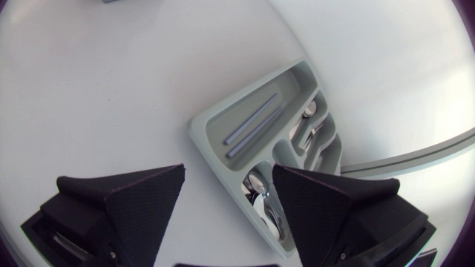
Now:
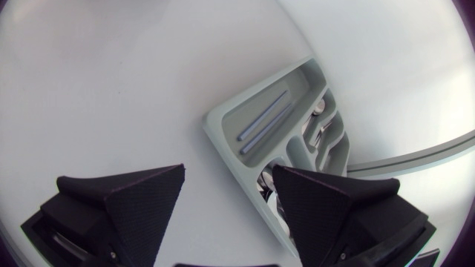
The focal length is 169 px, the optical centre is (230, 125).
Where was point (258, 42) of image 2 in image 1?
[248, 45]
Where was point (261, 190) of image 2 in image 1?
[248, 193]
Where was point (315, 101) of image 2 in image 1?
[305, 103]
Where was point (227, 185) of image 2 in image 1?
[213, 188]
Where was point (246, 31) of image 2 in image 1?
[235, 34]
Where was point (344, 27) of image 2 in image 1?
[337, 28]
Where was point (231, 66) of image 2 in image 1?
[218, 70]
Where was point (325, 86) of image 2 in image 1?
[316, 88]
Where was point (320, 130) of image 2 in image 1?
[311, 133]
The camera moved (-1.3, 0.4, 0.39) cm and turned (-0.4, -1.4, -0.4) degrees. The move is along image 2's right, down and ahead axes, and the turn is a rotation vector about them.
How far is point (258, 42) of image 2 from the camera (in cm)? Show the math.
Match in image 1: (248, 45)
Lens distortion: too large to triangulate
Depth ≈ 32.6 cm
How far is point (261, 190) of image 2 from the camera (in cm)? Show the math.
Match in image 1: (248, 193)
Lens distortion: too large to triangulate
Depth ≈ 21.8 cm
